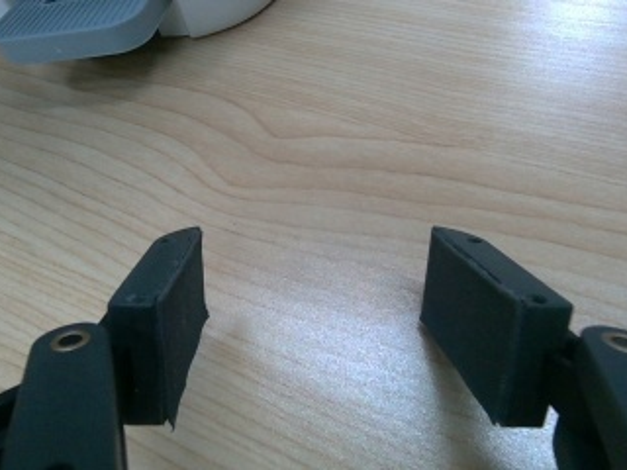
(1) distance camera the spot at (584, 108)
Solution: Around 15 centimeters.
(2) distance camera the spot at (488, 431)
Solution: Around 10 centimeters.
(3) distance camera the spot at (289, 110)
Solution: Around 16 centimeters.
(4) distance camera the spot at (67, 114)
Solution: Around 17 centimeters.
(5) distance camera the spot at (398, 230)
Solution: Around 13 centimeters.
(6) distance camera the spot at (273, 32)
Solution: Around 19 centimeters.
